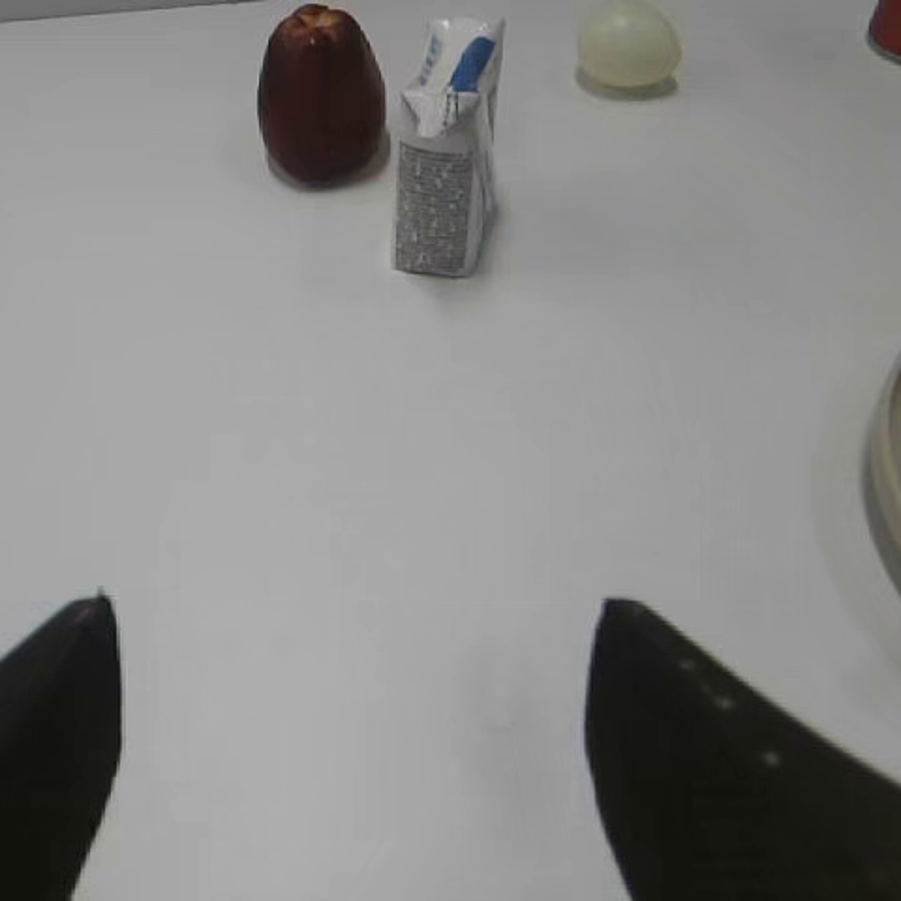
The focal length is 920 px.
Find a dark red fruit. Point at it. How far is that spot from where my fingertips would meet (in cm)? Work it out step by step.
Where the fingertips would meet: at (352, 673), depth ≈ 12.0 cm
Dark red fruit: at (318, 92), depth ≈ 46.7 cm
Ahead = object depth − fingertip depth = 46.7 − 12.0 = 34.7 cm
Right of the fingertips ≈ -1.1 cm
Down from the fingertips ≈ -20.0 cm
Total distance = √(ahead² + right² + down²) = √(34.7² + (-1.1)² + (-20.0)²) = 40.1 cm
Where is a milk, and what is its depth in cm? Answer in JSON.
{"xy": [445, 147], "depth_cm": 39.3}
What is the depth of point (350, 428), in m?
0.395
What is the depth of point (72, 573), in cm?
35.1
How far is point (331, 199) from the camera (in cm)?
49.3
